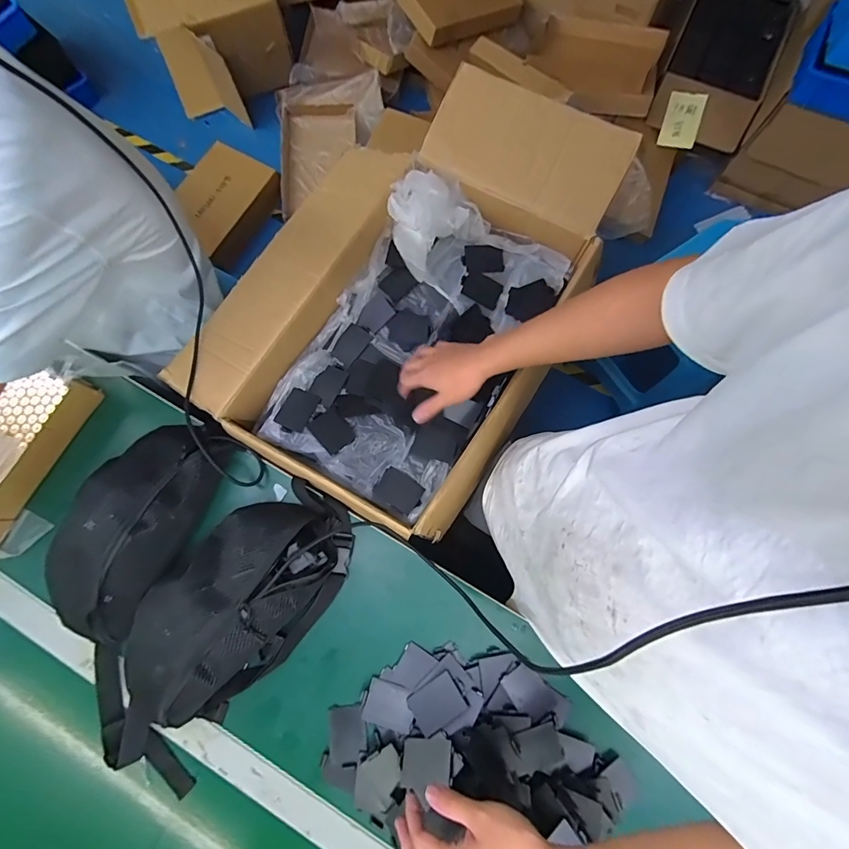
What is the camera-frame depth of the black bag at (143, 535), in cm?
51.9
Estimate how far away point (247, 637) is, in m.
0.470
